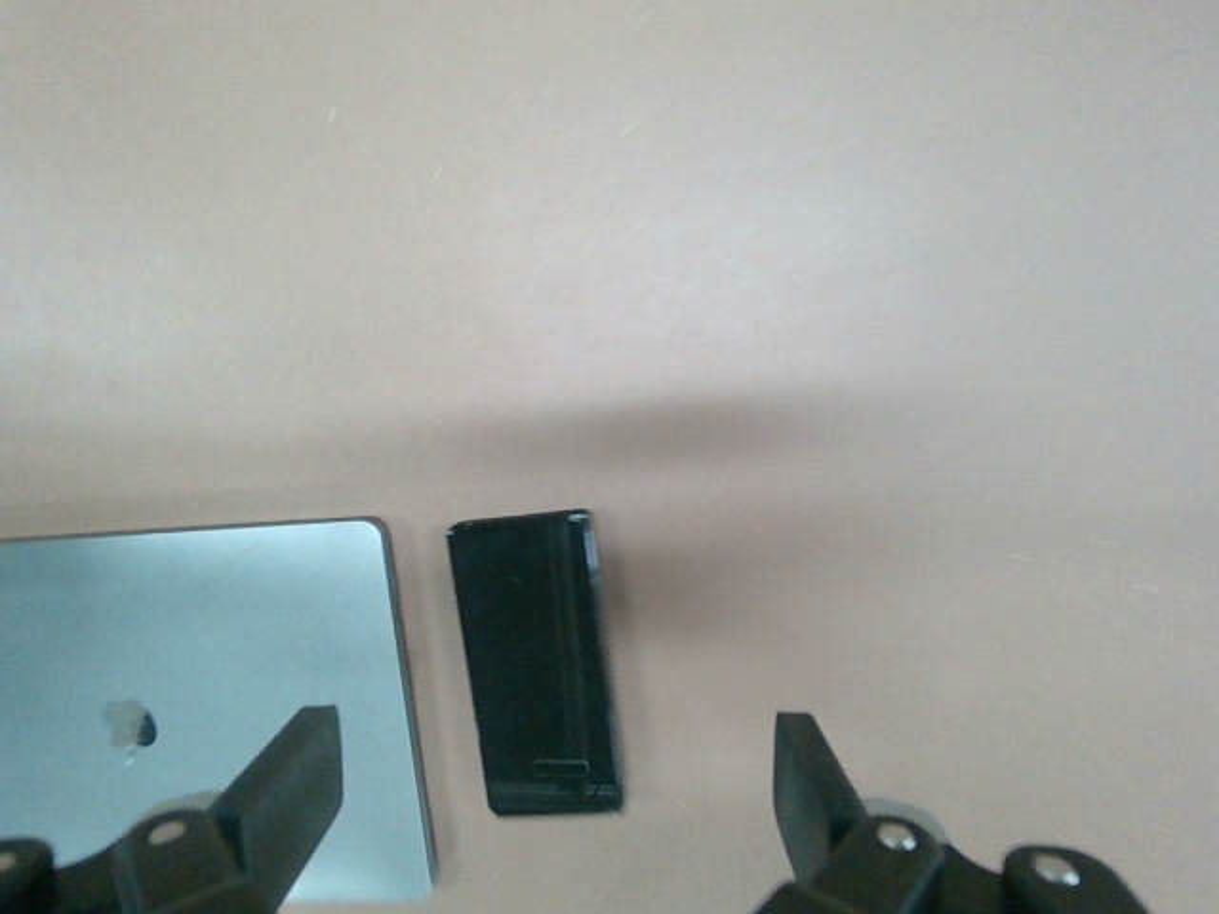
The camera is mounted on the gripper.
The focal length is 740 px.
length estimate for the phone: 0.155 m
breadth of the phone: 0.070 m
